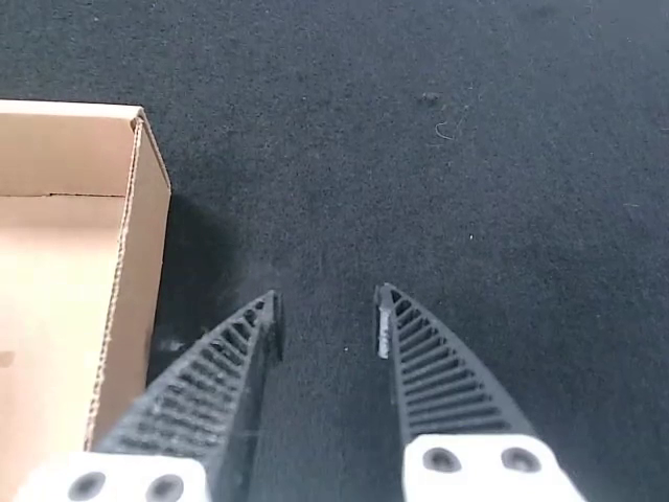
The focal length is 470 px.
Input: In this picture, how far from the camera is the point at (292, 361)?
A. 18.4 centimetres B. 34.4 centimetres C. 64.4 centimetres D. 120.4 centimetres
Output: A
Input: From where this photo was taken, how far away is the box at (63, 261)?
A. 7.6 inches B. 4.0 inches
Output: A
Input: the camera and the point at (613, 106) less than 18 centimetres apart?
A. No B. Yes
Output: A
